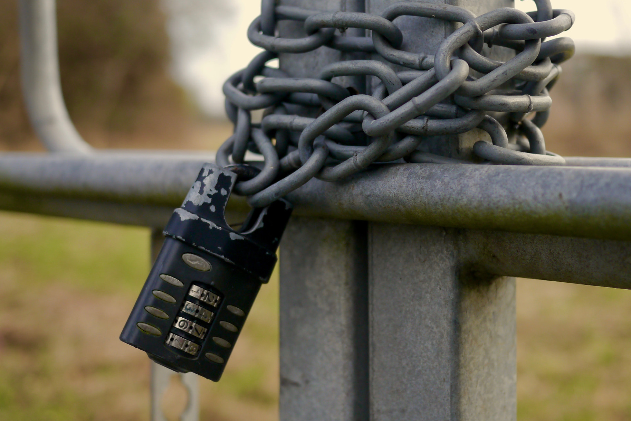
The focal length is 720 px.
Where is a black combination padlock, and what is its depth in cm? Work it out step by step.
Location: (204, 278)
Edge pixels: (166, 365), (237, 176)
Span in the image = sqrt((237 - 166)^2 + (365 - 176)^2) = 202 px
True span: about 10.1 cm
Distance from the camera = focal length * true span / span in the image = 720 * 10.1 / 202 = 36.0 cm
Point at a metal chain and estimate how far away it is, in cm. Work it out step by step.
Location: (397, 95)
Edge pixels: (230, 118), (572, 53)
Span in the image = sqrt((572 - 230)^2 + (118 - 53)^2) = 348 px
True span: about 17.0 cm
Distance from the camera = focal length * true span / span in the image = 720 * 17.0 / 348 = 35.2 cm
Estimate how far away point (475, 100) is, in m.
0.333
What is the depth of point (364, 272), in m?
0.400
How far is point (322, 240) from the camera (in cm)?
40.1
